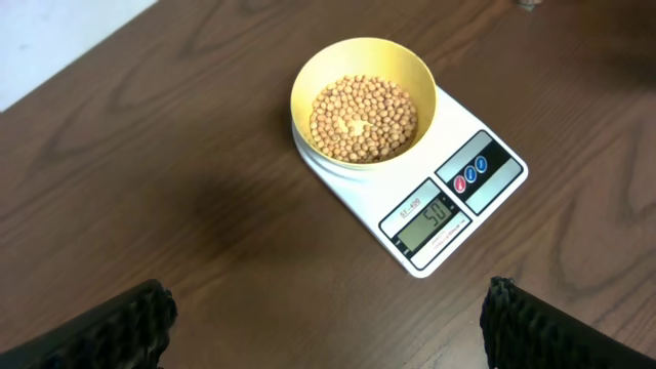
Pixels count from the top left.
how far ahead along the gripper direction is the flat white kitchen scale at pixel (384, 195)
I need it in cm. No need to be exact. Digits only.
20
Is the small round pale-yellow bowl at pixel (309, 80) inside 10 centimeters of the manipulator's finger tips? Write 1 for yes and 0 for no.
0
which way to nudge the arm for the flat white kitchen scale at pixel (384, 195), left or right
right
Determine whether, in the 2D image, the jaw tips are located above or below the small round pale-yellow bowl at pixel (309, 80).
below
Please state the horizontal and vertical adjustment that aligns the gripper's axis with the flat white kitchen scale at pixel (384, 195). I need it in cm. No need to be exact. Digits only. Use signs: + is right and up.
5, -7
